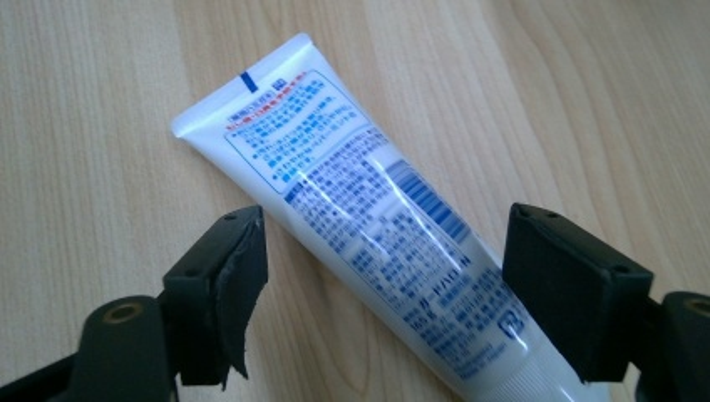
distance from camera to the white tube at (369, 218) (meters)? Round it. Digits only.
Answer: 0.11
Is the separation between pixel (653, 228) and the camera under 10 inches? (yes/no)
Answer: Yes.
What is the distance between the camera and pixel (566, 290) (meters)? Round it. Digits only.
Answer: 0.07
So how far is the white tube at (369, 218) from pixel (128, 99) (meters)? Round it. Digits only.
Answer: 0.10
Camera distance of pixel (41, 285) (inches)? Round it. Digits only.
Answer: 5
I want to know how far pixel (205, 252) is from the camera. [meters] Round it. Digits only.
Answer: 0.07
